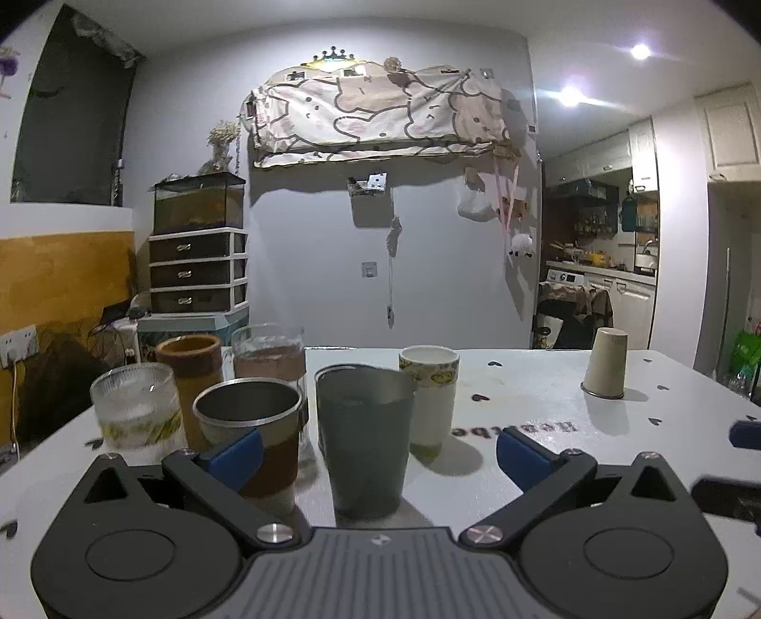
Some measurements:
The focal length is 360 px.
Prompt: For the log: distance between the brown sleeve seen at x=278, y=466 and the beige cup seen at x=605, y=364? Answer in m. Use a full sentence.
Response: The real-world distance between the brown sleeve seen at x=278, y=466 and the beige cup seen at x=605, y=364 is approximately 0.50 m.

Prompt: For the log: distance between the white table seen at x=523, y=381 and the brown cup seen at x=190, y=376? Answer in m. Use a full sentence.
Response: The real-world distance between the white table seen at x=523, y=381 and the brown cup seen at x=190, y=376 is approximately 0.49 m.

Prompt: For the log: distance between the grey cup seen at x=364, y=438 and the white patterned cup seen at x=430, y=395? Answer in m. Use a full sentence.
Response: The real-world distance between the grey cup seen at x=364, y=438 and the white patterned cup seen at x=430, y=395 is approximately 0.13 m.

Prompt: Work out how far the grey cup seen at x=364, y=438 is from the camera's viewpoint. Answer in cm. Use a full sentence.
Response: The grey cup seen at x=364, y=438 appears at a camera distance of 24 cm.

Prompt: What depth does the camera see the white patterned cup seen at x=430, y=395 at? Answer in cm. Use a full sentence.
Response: The camera sees the white patterned cup seen at x=430, y=395 at a depth of 35 cm.

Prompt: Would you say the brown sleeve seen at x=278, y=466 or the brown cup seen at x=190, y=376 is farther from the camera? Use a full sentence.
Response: From the camera's viewpoint, the farther of the brown sleeve seen at x=278, y=466 and the brown cup seen at x=190, y=376 is the brown cup.

